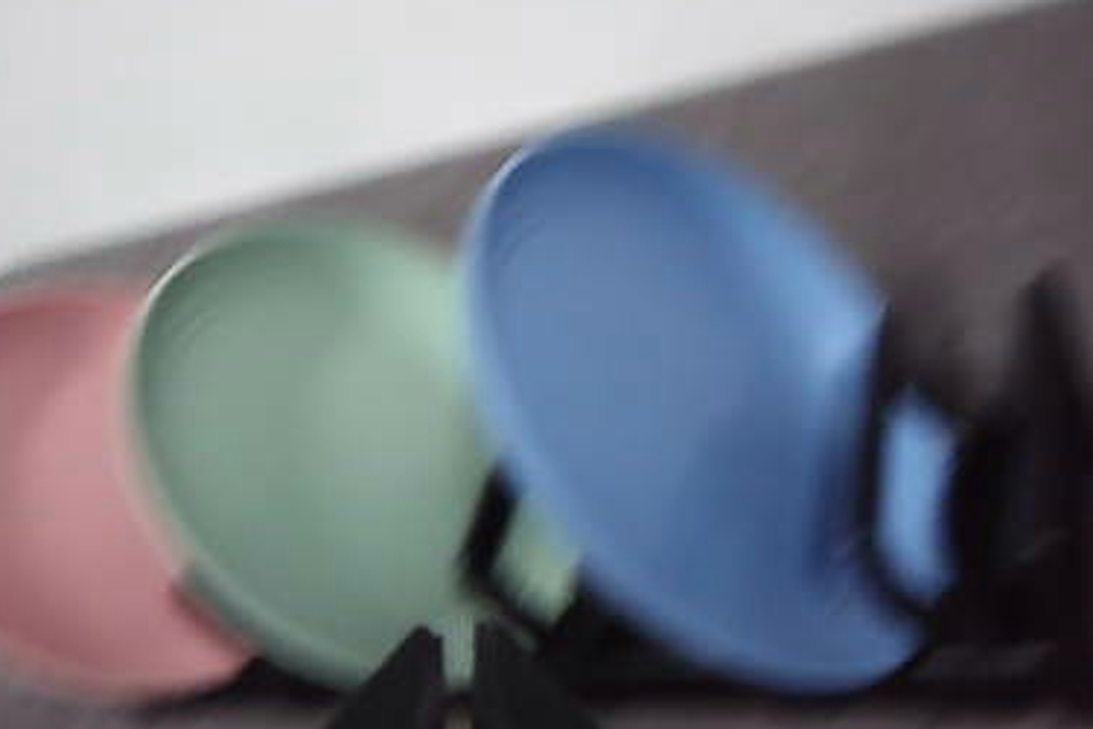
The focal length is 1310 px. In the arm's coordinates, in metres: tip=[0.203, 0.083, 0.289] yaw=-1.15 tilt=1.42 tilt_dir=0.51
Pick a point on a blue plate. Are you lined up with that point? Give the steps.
Blue plate: pixel (671, 330)
Spot straight below the gripper: below the picture
Gap right in the picture ≈ 0.001 m
Gap up in the picture ≈ 0.295 m
Picture right, in the arm's axes = (cos(yaw), sin(yaw)) = (cos(-1.15), sin(-1.15)) = (0.408, -0.913)
Picture up, in the arm's axes = (-sin(yaw), cos(yaw)) = (0.913, 0.408)
Move = gap right × picture right + gap up × picture up = 0.001 × (0.408, -0.913) + 0.295 × (0.913, 0.408) = (0.270, 0.119) m
Goal = tip + move = (0.203, 0.083) + (0.270, 0.119) = (0.473, 0.202) m
Distance to move = √(0.270² + 0.119²) = 0.295 m
Lined up (within 0.02 m)? 0.295 ≥ 0.02, so no
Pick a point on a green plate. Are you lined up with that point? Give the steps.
Green plate: pixel (301, 415)
Spot straight below the gripper: below the picture
Gap right in the picture ≈ -0.146 m
Gap up in the picture ≈ 0.336 m
Picture right, in the arm's axes = (cos(yaw), sin(yaw)) = (cos(-1.15), sin(-1.15)) = (0.408, -0.913)
Picture up, in the arm's axes = (-sin(yaw), cos(yaw)) = (0.913, 0.408)
Move = gap right × picture right + gap up × picture up = -0.146 × (0.408, -0.913) + 0.336 × (0.913, 0.408) = (0.247, 0.270) m
Goal = tip + move = (0.203, 0.083) + (0.247, 0.270) = (0.450, 0.353) m
Distance to move = √(0.247² + 0.270²) = 0.366 m
Lined up (within 0.02 m)? 0.366 ≥ 0.02, so no
